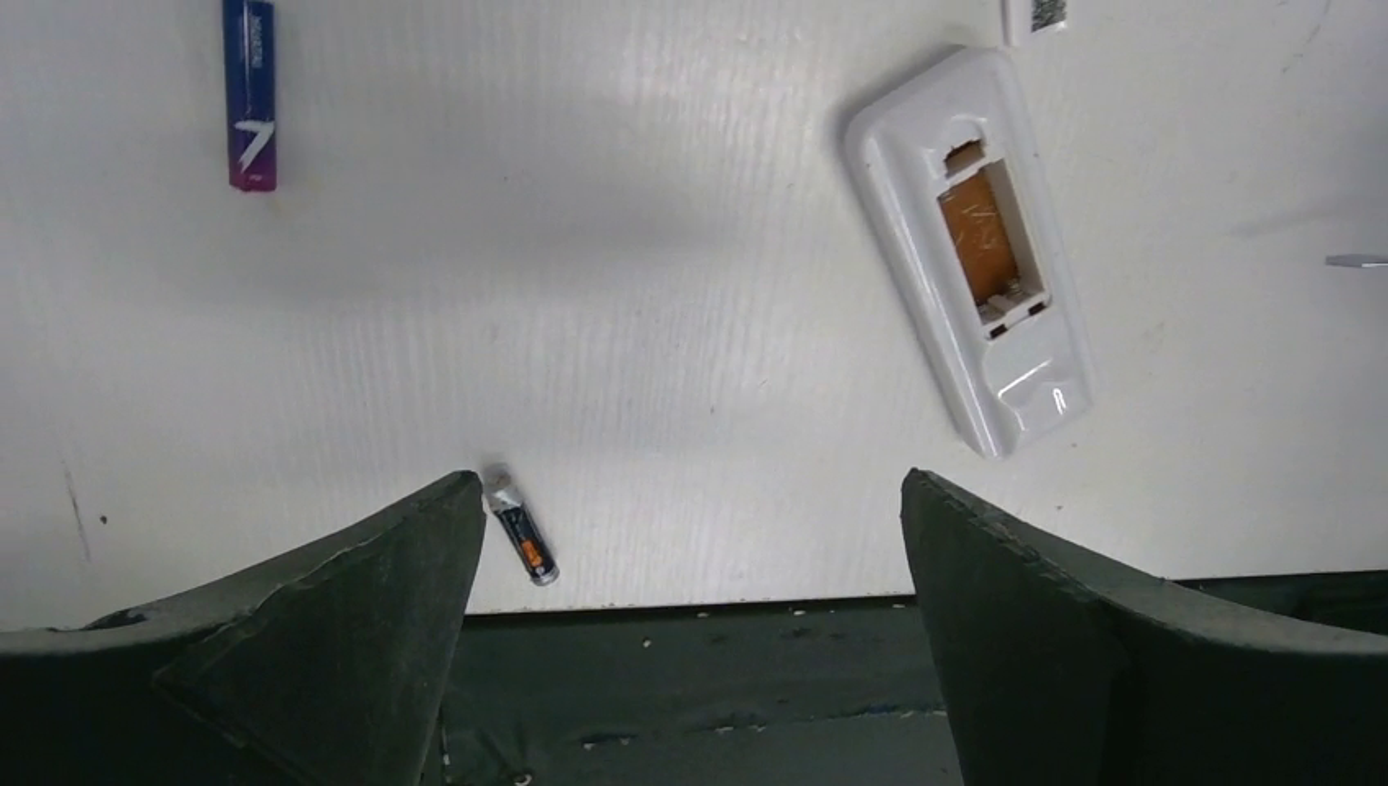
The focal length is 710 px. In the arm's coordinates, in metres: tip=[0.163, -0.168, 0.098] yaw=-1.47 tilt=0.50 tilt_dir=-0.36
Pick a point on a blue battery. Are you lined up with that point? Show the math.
Blue battery: pixel (249, 92)
Where the gripper would land: (643, 362)
Error right in the picture ≈ -0.088 m
Error up in the picture ≈ 0.075 m
Picture right, in the arm's axes = (cos(yaw), sin(yaw)) = (cos(-1.47), sin(-1.47)) = (0.101, -0.995)
Picture up, in the arm's axes = (-sin(yaw), cos(yaw)) = (0.995, 0.101)
Move = error right · picture right + error up · picture up = -0.088 · (0.101, -0.995) + 0.075 · (0.995, 0.101) = (0.066, 0.095) m
Goal = tip + move = (0.163, -0.168) + (0.066, 0.095) = (0.229, -0.073) m
Distance to move = √(0.066² + 0.095²) = 0.116 m
Lined up (within 0.02 m)? 0.116 ≥ 0.02, so no
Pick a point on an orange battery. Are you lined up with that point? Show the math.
Orange battery: pixel (526, 537)
Where the gripper would land: (643, 362)
Error right in the picture ≈ -0.040 m
Error up in the picture ≈ -0.056 m
Picture right, in the arm's axes = (cos(yaw), sin(yaw)) = (cos(-1.47), sin(-1.47)) = (0.101, -0.995)
Picture up, in the arm's axes = (-sin(yaw), cos(yaw)) = (0.995, 0.101)
Move = error right · picture right + error up · picture up = -0.040 · (0.101, -0.995) + (-0.056) · (0.995, 0.101) = (-0.060, 0.034) m
Goal = tip + move = (0.163, -0.168) + (-0.060, 0.034) = (0.103, -0.134) m
Distance to move = √((-0.060)² + 0.034²) = 0.069 m
Lined up (within 0.02 m)? 0.069 ≥ 0.02, so no
